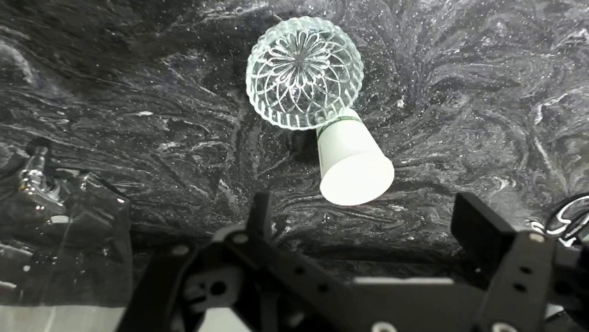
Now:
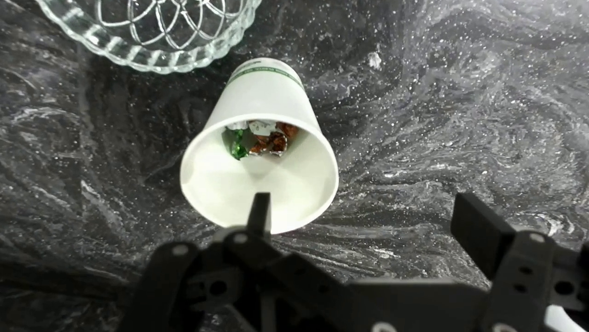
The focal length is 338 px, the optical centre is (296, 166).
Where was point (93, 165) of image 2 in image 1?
[229, 170]
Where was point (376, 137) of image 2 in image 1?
[398, 141]
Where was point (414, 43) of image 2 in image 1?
[422, 94]
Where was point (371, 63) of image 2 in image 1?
[398, 105]
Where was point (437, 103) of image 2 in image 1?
[434, 122]
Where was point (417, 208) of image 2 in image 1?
[419, 179]
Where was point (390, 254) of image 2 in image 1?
[401, 208]
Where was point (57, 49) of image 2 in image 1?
[227, 112]
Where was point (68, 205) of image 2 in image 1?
[207, 194]
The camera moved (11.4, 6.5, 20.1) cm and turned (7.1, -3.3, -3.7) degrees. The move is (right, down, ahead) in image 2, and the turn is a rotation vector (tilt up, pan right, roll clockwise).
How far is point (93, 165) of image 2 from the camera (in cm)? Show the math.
Same point in image 1: (229, 170)
Lens distortion: small
With the camera's turn undone = (229, 170) rotated by (-7.1, 3.3, 3.7) degrees = (247, 208)
Parallax in x = 247 - 93 = 154 px
Pixels from centre = 247 - 296 = -49 px
Depth = (focal length × move right - pixels from centre × move ahead) / parallax = (338 × 11.4 - (-49) × 20.1) / 154 = (3853.2 - (-984.9)) / 154 = 4838.1 / 154 = 31.4 cm
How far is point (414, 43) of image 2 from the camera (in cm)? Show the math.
Same point in image 1: (422, 94)
Lens distortion: small
With the camera's turn undone = (422, 94) rotated by (-7.1, 3.3, 3.7) degrees = (445, 145)
Parallax in y = 145 - 43 = 102 px
Pixels from centre = 145 - 166 = -21 px
Depth = (focal length × move down - pixels from centre × move ahead) / parallax = (338 × 6.5 - (-21) × 20.1) / 102 = (2197 - (-422.1)) / 102 = 2619.1 / 102 = 25.7 cm
